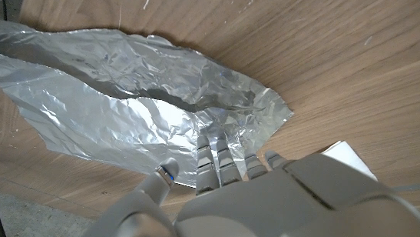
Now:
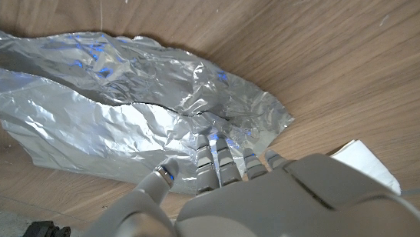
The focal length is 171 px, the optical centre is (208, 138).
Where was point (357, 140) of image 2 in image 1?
[343, 141]
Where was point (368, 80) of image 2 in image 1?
[354, 89]
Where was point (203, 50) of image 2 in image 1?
[211, 53]
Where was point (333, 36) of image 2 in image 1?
[325, 50]
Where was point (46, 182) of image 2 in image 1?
[48, 167]
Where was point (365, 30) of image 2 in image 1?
[352, 47]
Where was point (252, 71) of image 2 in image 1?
[253, 76]
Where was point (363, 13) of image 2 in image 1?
[351, 33]
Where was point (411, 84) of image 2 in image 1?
[390, 95]
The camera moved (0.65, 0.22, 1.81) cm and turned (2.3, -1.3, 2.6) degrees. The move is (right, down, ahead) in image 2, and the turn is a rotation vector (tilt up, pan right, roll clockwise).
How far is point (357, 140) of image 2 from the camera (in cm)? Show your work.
In image 1: (343, 141)
Lens distortion: small
Without the rotation = (343, 141) rotated by (-2.3, 1.3, -2.6) degrees = (350, 142)
Parallax in x = 350 - 357 = -7 px, too small to triangulate
Depth by eye ≈ 19.3 cm
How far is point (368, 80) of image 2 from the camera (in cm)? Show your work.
In image 1: (354, 89)
Lens distortion: small, but non-square pixels can throw off triangulation
Depth by eye ≈ 14.2 cm
